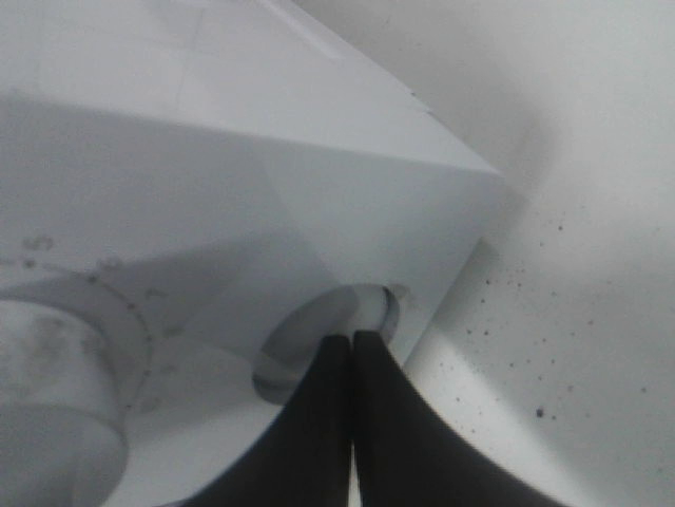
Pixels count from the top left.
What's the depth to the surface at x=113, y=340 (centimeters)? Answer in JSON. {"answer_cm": 8.2}
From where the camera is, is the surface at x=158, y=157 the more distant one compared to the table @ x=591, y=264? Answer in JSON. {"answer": false}
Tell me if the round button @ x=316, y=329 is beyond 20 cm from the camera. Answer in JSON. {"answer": false}
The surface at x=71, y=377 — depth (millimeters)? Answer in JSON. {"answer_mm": 68}
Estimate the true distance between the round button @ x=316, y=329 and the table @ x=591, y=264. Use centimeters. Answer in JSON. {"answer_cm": 6.3}
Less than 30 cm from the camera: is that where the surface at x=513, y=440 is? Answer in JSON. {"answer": true}
